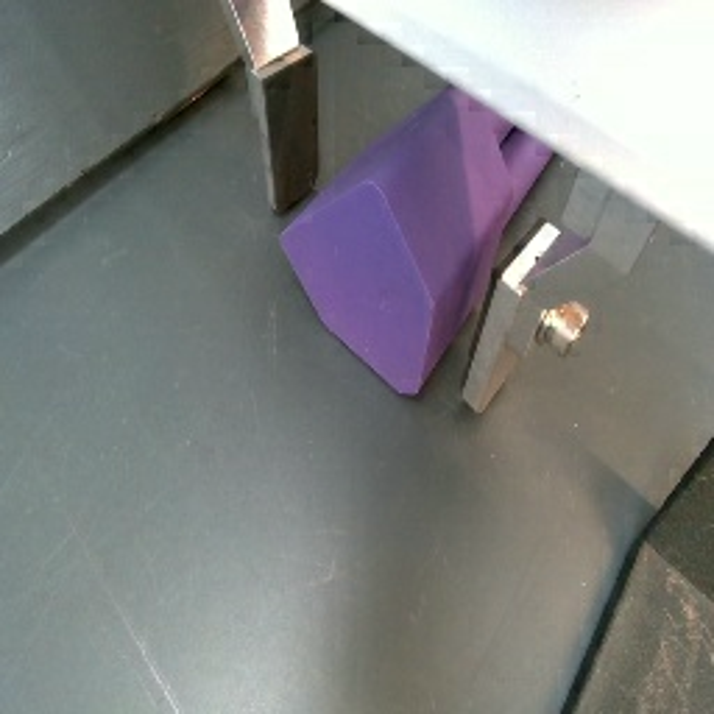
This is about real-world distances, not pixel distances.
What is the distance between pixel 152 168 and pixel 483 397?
151 millimetres

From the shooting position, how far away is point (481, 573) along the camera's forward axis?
0.116 meters

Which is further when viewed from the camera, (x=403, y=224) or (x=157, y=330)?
(x=157, y=330)

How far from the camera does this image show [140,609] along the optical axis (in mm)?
115

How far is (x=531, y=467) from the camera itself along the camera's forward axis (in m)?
0.128

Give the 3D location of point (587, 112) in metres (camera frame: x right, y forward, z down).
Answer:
(0.034, 0.062, -0.026)

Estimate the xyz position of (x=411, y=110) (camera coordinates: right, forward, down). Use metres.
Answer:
(0.028, 0.193, -0.083)

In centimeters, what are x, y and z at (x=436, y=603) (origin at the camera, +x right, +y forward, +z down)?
(2.3, 11.4, 4.8)

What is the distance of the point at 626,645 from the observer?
10.2 centimetres

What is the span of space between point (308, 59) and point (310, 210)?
0.199 ft

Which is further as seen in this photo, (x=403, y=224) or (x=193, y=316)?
(x=193, y=316)

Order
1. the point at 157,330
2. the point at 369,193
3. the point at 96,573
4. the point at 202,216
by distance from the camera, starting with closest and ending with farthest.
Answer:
1. the point at 369,193
2. the point at 96,573
3. the point at 157,330
4. the point at 202,216

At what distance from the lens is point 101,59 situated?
0.558 feet

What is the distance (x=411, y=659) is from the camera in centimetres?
10.9

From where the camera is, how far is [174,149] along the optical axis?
18.7 centimetres

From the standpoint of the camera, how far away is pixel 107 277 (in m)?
0.160

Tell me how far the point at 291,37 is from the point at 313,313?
0.074 m

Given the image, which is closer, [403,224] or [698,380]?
[403,224]

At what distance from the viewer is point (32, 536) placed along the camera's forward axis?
0.404ft

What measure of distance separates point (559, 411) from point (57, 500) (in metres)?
0.152

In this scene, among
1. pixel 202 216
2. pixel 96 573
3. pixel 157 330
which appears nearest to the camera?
pixel 96 573

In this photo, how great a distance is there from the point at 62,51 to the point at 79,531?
5.28 inches

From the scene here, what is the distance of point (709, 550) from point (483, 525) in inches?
2.06
